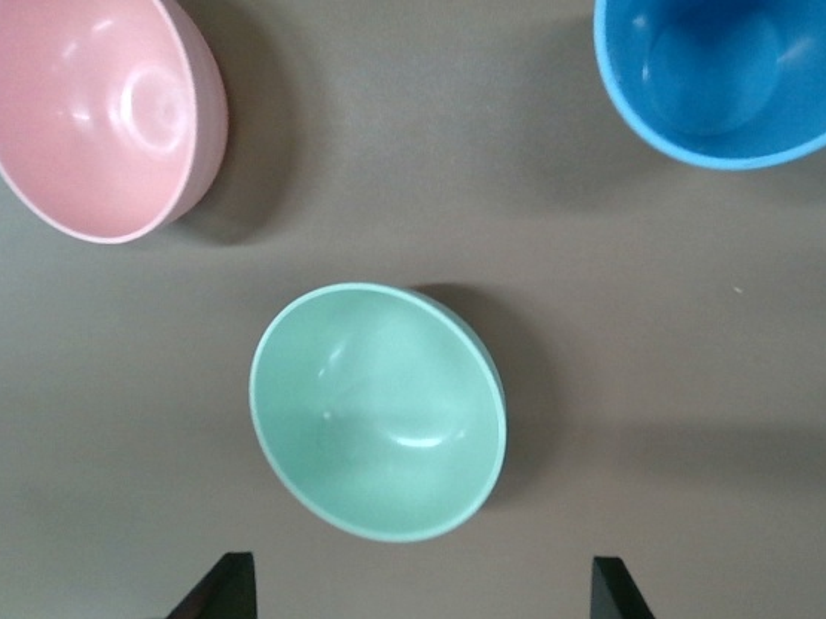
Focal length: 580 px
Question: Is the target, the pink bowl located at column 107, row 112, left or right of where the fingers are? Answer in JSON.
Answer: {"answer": "left"}

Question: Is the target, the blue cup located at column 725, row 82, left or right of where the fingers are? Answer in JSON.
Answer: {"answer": "right"}

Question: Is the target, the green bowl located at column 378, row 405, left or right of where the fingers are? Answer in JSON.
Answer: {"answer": "left"}

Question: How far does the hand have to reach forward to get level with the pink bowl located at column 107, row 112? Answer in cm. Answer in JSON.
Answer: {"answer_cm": 17.9}

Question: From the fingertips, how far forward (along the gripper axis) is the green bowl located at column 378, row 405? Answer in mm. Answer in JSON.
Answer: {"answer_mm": 177}

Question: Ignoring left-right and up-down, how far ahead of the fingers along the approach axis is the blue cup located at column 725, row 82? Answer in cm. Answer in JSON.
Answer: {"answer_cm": 9.7}

